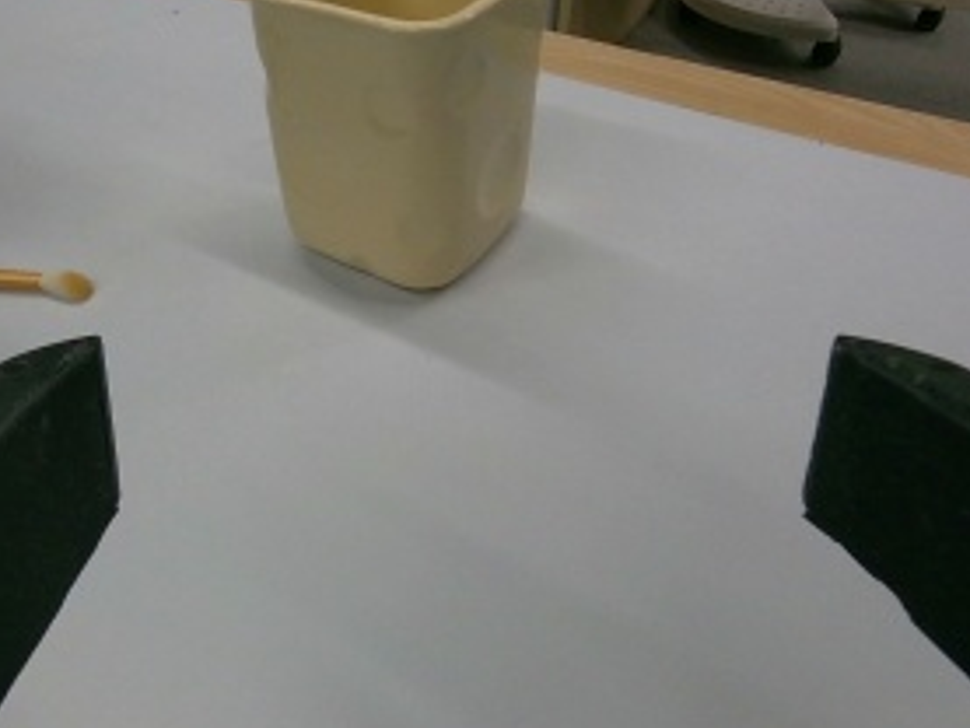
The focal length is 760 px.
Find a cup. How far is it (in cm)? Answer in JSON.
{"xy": [400, 99], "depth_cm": 23.2}
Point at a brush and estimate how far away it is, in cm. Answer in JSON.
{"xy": [8, 278], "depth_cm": 30.9}
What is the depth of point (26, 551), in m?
0.07
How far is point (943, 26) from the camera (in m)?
1.74
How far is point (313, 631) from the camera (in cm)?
20.2
